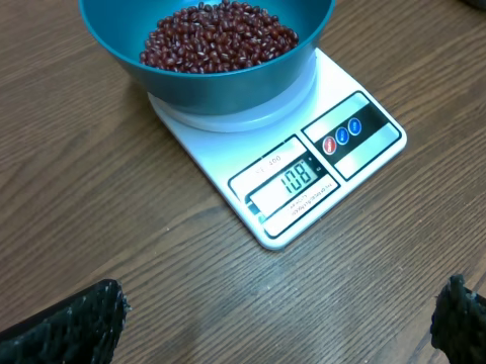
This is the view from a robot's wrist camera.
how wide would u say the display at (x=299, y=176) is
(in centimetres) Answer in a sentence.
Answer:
A gripper closing on the display at (x=299, y=176) needs an opening of about 2 cm.
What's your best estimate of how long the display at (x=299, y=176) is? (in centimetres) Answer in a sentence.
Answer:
The estimated length of the display at (x=299, y=176) is 5 cm.
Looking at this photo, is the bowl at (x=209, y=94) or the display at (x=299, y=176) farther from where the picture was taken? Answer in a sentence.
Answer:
Comparing the display at (x=299, y=176) and the bowl at (x=209, y=94), the more distant object is the display.
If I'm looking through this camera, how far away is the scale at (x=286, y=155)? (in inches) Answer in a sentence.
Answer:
The scale at (x=286, y=155) appears at a camera distance of 10 in.
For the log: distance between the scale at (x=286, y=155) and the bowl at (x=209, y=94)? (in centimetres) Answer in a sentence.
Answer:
Between the scale at (x=286, y=155) and the bowl at (x=209, y=94), the distance is 8 cm.
